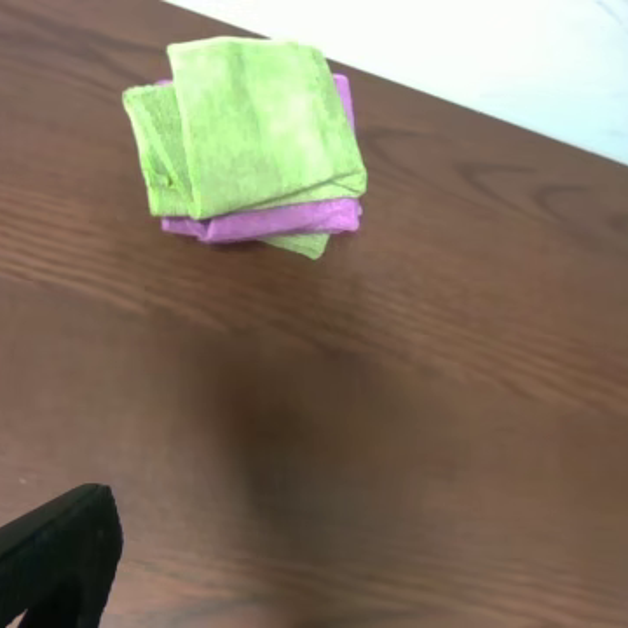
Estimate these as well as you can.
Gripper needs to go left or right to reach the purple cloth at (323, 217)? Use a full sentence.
Compared with the jaws, the purple cloth at (323, 217) is off to the left.
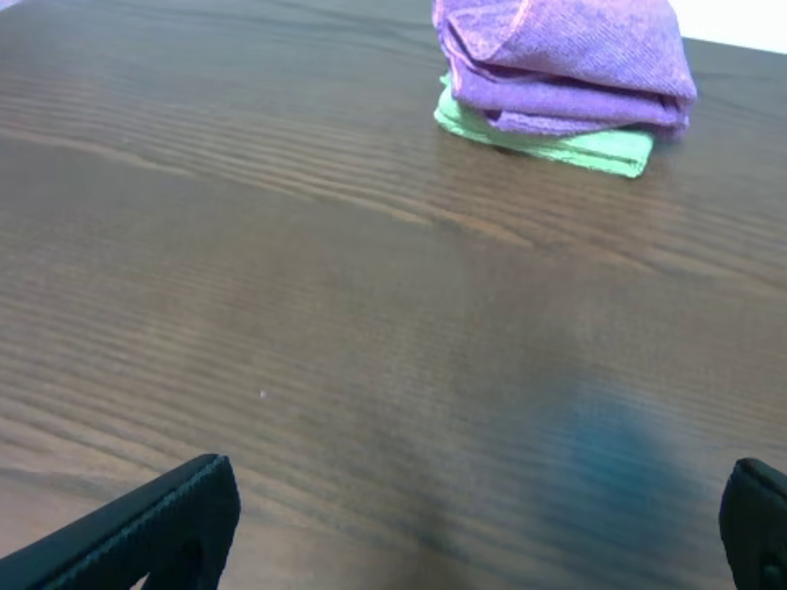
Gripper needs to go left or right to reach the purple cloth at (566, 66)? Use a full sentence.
Compared with the jaws, the purple cloth at (566, 66) is off to the right.
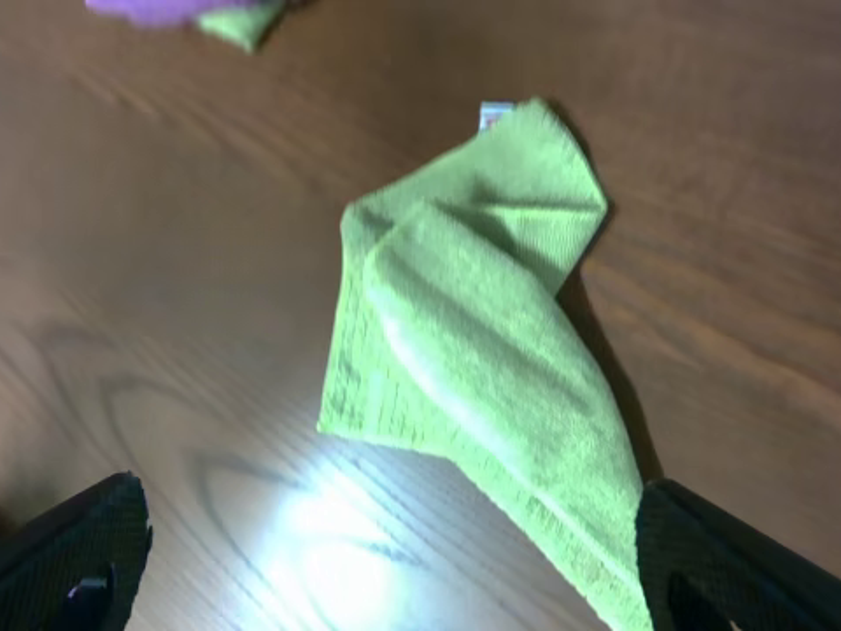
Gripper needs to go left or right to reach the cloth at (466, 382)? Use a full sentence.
Compared with the jaws, the cloth at (466, 382) is off to the right.
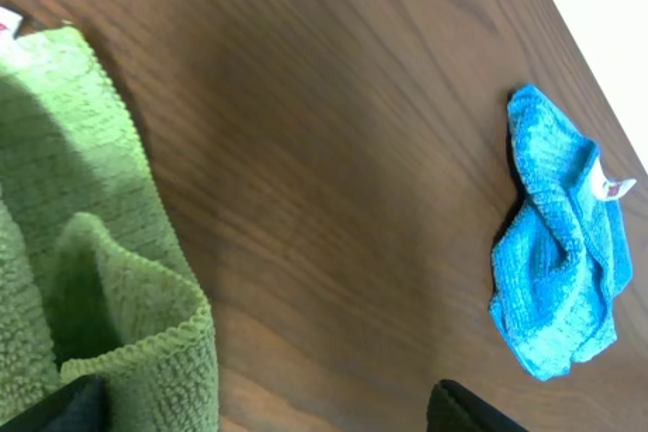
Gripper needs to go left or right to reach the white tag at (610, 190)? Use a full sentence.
Compared with the jaws, the white tag at (610, 190) is off to the right.
